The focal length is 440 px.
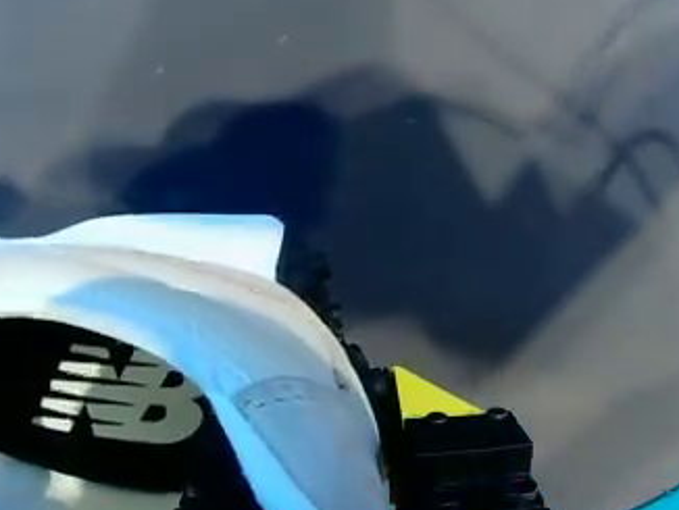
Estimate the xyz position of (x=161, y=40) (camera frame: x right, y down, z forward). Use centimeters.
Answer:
(-9.2, -10.5, 19.0)

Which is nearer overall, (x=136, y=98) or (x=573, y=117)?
(x=136, y=98)

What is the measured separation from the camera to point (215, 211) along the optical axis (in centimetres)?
20.7

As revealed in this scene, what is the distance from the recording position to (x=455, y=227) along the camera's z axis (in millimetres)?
225

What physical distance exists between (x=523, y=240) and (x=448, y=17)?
131mm

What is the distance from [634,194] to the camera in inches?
9.45

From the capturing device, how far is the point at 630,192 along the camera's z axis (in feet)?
0.785

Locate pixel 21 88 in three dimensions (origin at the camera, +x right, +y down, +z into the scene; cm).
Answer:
(-17.6, -8.4, 18.2)

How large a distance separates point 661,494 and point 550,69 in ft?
1.340

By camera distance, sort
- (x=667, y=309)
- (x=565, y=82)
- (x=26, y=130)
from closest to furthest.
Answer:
(x=26, y=130), (x=565, y=82), (x=667, y=309)

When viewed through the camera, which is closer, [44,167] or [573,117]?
[44,167]

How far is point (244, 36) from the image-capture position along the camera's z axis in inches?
7.72

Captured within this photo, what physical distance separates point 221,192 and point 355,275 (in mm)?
78

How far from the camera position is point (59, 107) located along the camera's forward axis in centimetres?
18.8

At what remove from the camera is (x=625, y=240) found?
0.244 meters

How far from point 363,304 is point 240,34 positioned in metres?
0.151

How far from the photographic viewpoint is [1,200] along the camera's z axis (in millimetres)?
190
